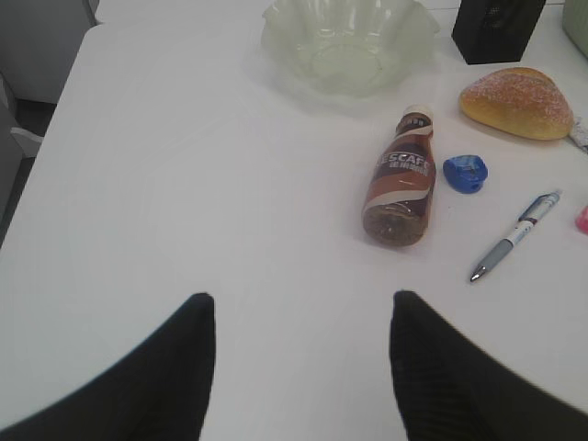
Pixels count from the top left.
[request] Does a 1.2 inches opening suffice to grasp the bottle located at (400, 179) across its width? (Y/N)
[reply] N
[request] How far off is the bottle located at (400, 179) from whoever took this picture (inches)? Number only.
[reply] 15.4
